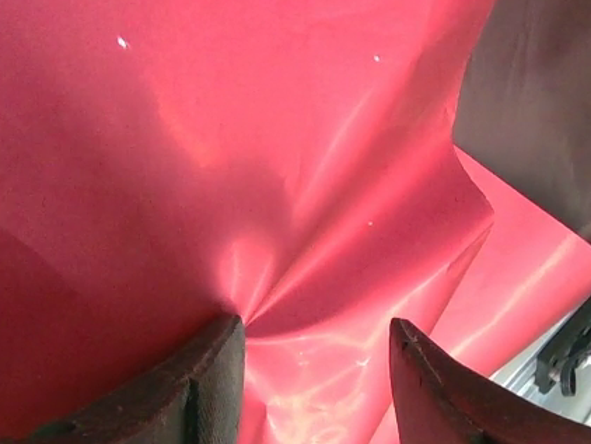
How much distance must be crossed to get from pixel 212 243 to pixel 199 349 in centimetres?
2.7

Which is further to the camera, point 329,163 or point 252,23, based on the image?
point 329,163

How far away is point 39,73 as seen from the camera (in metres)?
0.093

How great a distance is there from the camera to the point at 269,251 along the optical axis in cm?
14.5

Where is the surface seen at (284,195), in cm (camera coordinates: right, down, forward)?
(-0.3, -0.7, 14.0)

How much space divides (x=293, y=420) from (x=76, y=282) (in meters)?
0.092

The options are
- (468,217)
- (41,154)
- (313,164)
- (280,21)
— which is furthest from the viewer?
(468,217)

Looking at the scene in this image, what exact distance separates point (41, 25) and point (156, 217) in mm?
43

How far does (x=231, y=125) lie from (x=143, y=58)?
0.025 metres

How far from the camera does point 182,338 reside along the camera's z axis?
0.137 m

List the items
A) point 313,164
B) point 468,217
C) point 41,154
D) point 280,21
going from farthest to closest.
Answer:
point 468,217 → point 313,164 → point 280,21 → point 41,154

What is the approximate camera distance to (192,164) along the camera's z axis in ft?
0.391

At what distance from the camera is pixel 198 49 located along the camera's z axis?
0.109m

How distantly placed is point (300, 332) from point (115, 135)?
0.082 metres

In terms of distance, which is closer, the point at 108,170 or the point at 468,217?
the point at 108,170

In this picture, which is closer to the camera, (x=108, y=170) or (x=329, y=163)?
(x=108, y=170)

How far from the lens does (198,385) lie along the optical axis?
4.02 inches

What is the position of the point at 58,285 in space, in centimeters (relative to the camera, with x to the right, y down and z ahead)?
(-4.8, 1.3, 11.1)

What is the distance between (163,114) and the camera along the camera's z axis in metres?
0.110

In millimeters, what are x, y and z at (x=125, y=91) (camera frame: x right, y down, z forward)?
(-31, -24, 103)

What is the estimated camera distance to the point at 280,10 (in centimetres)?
11.8

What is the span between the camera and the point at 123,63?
0.331 ft

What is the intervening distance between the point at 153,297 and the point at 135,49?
0.181ft
